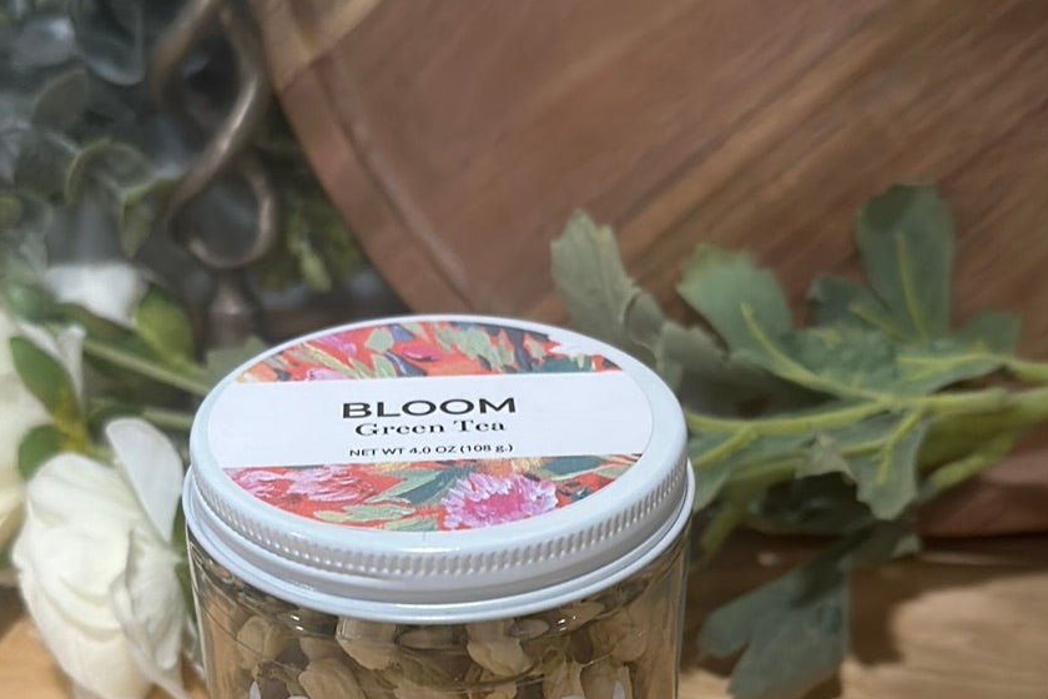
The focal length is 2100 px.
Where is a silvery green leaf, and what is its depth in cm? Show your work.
Location: (784, 633)
Edge pixels: (729, 693), (849, 544)
Span in the image = sqrt((849 - 729)**2 + (693 - 544)**2) = 191 px
True span ~ 3.5 cm
Distance = focal length * true span / span in the image = 2100 * 3.5 / 191 = 38.5 cm
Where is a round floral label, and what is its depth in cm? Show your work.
Location: (432, 423)
Edge pixels: (210, 432), (650, 416)
Span in the image = sqrt((650 - 210)**2 + (432 - 416)**2) = 440 px
True span ~ 6.5 cm
Distance = focal length * true span / span in the image = 2100 * 6.5 / 440 = 31.0 cm
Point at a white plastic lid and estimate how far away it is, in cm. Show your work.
Location: (436, 471)
Edge pixels: (190, 474), (683, 463)
Span in the image = sqrt((683 - 190)**2 + (474 - 463)**2) = 493 px
True span ~ 7.1 cm
Distance = focal length * true span / span in the image = 2100 * 7.1 / 493 = 30.2 cm
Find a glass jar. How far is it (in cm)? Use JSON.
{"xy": [444, 657], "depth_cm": 29.2}
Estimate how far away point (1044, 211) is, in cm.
39.1
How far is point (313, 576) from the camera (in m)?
0.29
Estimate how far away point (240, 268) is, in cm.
43.6
